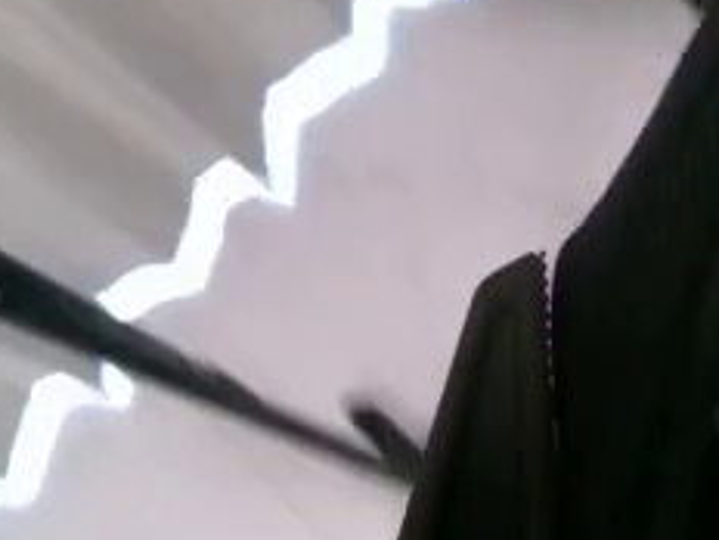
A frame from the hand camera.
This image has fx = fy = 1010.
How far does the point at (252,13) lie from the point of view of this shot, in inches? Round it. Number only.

54

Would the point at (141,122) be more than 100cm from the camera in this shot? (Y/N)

Y.

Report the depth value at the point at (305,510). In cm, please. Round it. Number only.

132

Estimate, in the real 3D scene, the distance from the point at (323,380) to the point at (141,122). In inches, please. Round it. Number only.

16

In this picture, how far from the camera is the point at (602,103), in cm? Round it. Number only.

137

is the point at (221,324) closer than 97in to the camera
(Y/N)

Y.

